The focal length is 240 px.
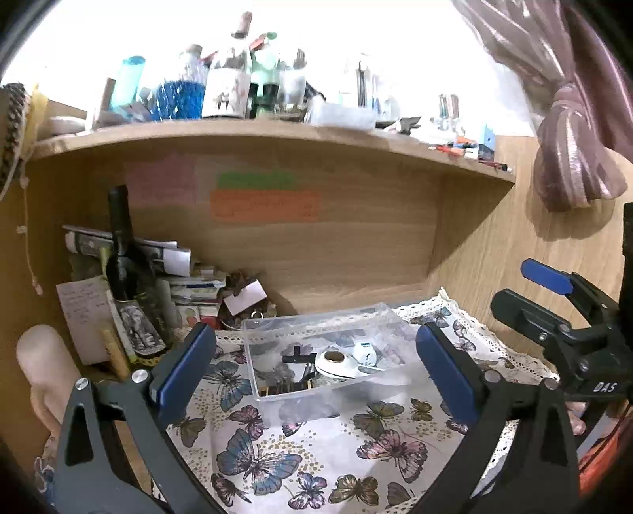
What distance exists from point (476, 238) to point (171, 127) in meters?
0.557

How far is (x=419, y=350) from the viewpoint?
10.2 centimetres

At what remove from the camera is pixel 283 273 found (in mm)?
489

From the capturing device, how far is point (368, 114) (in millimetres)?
201

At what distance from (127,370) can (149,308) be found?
0.149 meters

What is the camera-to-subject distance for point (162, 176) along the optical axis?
354 millimetres

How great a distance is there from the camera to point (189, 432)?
0.689 feet

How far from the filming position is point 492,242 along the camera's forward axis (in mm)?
402

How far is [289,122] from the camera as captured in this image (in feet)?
0.670

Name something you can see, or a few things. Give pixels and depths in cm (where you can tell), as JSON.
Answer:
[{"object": "small white cube", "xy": [365, 352], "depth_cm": 35.4}, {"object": "dark wine bottle", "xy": [125, 273], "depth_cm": 22.3}, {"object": "butterfly-print cloth", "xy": [317, 455], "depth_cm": 21.4}, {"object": "dark flat bar", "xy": [285, 390]}, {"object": "clear plastic box", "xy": [253, 380]}]

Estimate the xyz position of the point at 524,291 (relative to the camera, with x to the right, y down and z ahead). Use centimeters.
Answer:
(38.7, 6.7, 32.8)

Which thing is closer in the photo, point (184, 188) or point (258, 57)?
point (258, 57)

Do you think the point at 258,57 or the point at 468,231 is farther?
the point at 468,231

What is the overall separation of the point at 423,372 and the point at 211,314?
1.106ft

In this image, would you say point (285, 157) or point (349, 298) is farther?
point (349, 298)

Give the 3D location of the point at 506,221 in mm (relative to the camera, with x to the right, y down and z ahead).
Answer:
(369, -66, 366)

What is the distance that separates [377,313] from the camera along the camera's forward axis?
439 millimetres

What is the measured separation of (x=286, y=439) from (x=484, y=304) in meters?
0.453
